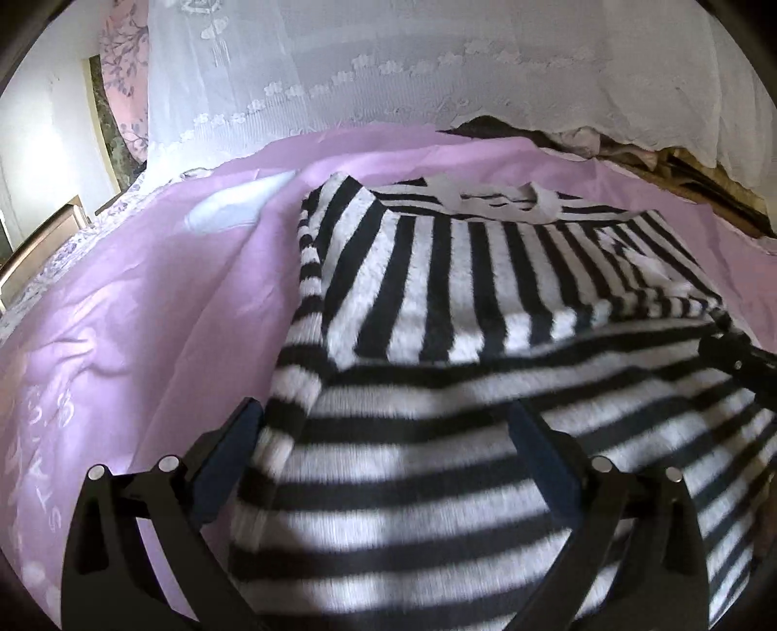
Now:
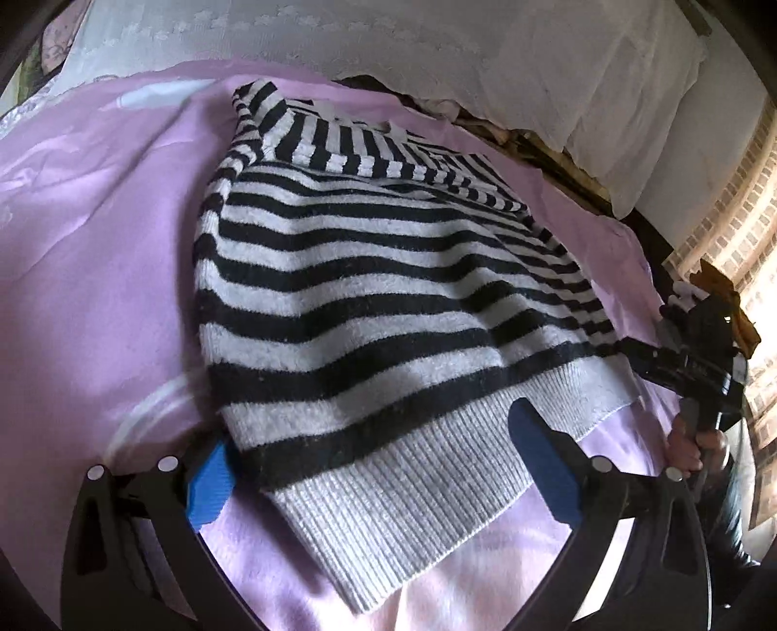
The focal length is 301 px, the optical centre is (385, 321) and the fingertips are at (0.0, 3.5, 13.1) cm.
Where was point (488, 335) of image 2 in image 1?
out of view
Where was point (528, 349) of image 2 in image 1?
out of view
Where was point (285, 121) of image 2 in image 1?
[374, 262]
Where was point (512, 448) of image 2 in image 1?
out of view
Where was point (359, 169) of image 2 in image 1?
[506, 345]
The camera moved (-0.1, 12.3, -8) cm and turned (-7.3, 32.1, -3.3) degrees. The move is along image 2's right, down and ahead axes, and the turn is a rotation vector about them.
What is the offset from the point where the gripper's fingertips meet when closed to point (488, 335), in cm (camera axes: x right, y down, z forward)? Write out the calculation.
In image 1: out of view, so can't triangulate
Estimated depth: about 16.8 cm
Right of the camera: about 6.0 cm
Down from the camera: about 0.8 cm
From the fingertips = (right, down, depth) - fingertips = (6.0, 0.8, 16.8) - (0.0, 3.5, 13.1) = (6.0, -2.7, 3.7) cm
Would the fingertips close on that exact spot? no
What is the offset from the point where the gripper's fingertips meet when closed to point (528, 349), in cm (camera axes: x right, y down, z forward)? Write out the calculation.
In image 1: out of view, so can't triangulate
Estimated depth: about 16.6 cm
Right of the camera: about 8.6 cm
Down from the camera: about 1.6 cm
From the fingertips = (right, down, depth) - fingertips = (8.6, 1.6, 16.6) - (0.0, 3.5, 13.1) = (8.6, -1.9, 3.5) cm
Would the fingertips close on that exact spot? no
